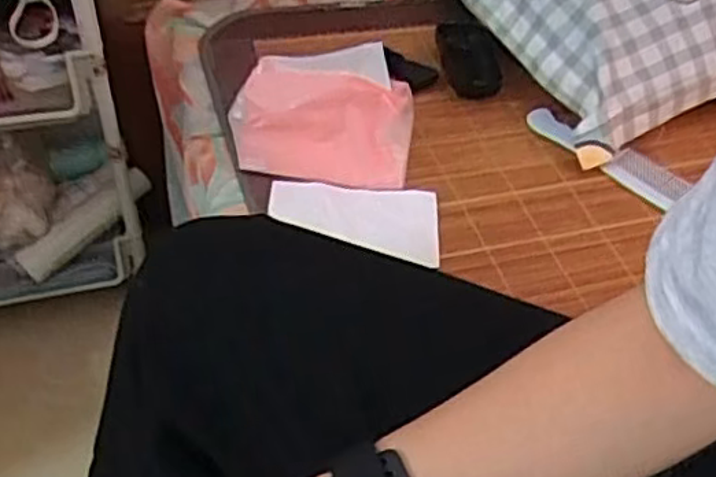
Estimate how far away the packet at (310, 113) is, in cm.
67.8
